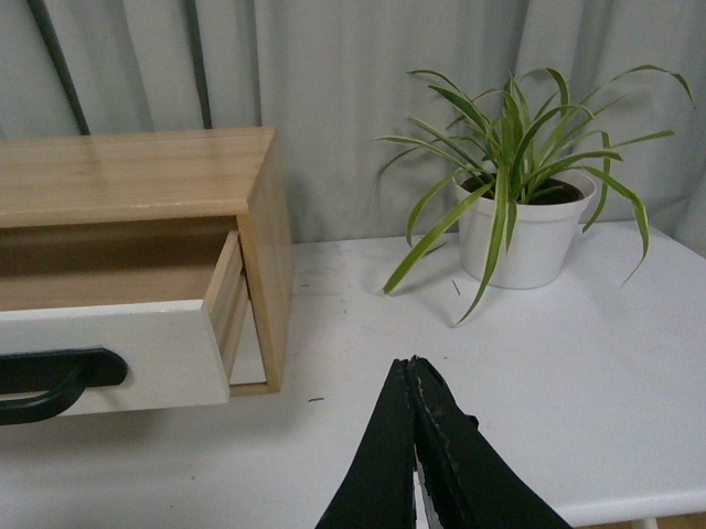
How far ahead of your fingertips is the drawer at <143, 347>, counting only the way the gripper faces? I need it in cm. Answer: 12 cm more.
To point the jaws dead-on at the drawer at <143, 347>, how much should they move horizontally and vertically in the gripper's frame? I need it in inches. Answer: The gripper should go 5 in to the left and 4 in down.
